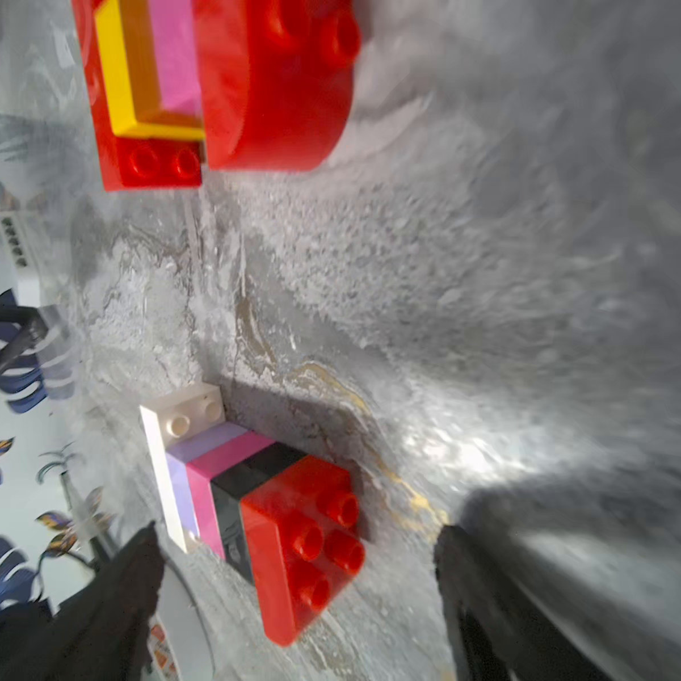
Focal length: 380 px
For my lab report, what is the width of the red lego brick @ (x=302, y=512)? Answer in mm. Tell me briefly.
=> The width of the red lego brick @ (x=302, y=512) is 34mm.
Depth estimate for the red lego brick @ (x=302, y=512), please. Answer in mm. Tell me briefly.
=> In camera coordinates, the red lego brick @ (x=302, y=512) has a depth of 111mm.
